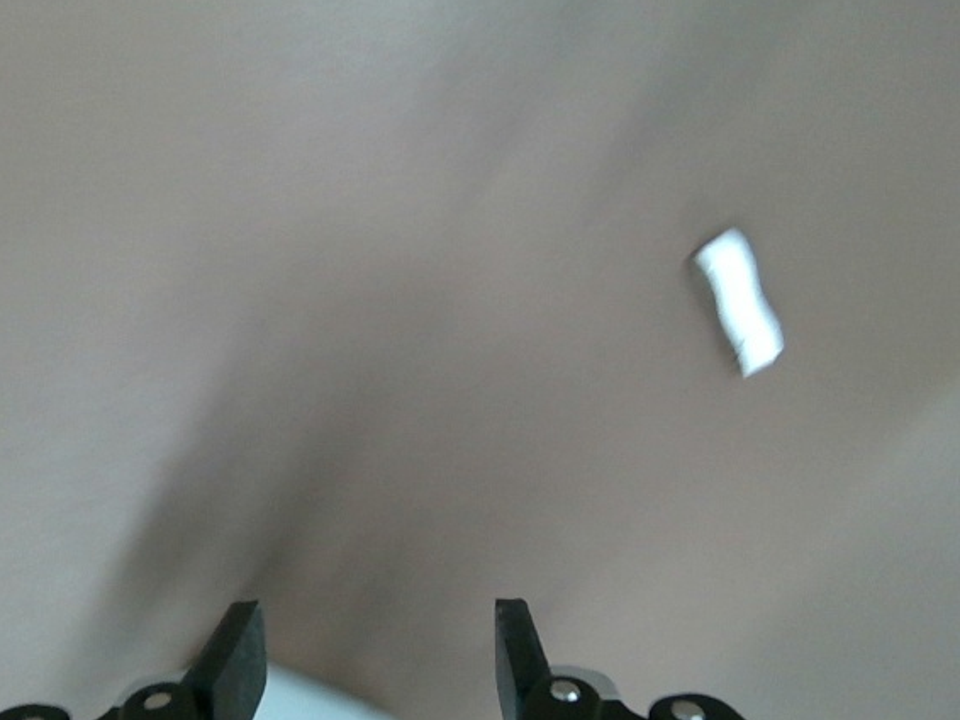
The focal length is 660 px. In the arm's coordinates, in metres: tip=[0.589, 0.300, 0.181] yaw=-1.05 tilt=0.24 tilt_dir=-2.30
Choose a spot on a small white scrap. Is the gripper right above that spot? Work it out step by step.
Small white scrap: at (742, 304)
Going straight down, the gripper lands at: (369, 389)
Offset right in the image: about 0.187 m
Offset up in the image: about 0.040 m
Image right, in the arm's axes = (cos(yaw), sin(yaw)) = (cos(-1.05), sin(-1.05)) = (0.498, -0.867)
Image up, in the arm's axes = (-sin(yaw), cos(yaw)) = (0.867, 0.498)
Move = offset right * image right + offset up * image up = 0.187 * (0.498, -0.867) + 0.040 * (0.867, 0.498) = (0.128, -0.142) m
Goal = tip + move = (0.589, 0.300) + (0.128, -0.142) = (0.717, 0.158) m
Length of the move = sqrt(0.128^2 + (-0.142)^2) = 0.191 m
Lined up (within 0.02 m)? 0.191 >= 0.02, so no
